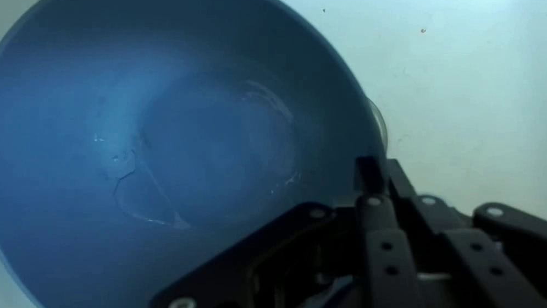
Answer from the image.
Question: Which one is closer up, point [527, 166] or point [333, 193]?
Answer: point [333, 193]

Question: I'd like to know which is nearer the camera: point [338, 302] or point [77, 171].
Answer: point [338, 302]

Question: Give me the range from the camera to point [545, 49]. [centimeters] Number only.
Answer: 46.4

Question: Estimate how far from the lens point [48, 47] is. [centimeters] Number only.
Answer: 16.1

Question: what is distance between point [545, 49] and point [77, 171]
[centimeters] Number only.
Answer: 51.8

Question: Tell me the distance between the camera and point [529, 75]. [centimeters] Number only.
Answer: 46.7

Question: Judging from the image, how far is point [48, 47] from point [529, 75]? [centimeters] Number only.
Answer: 50.5

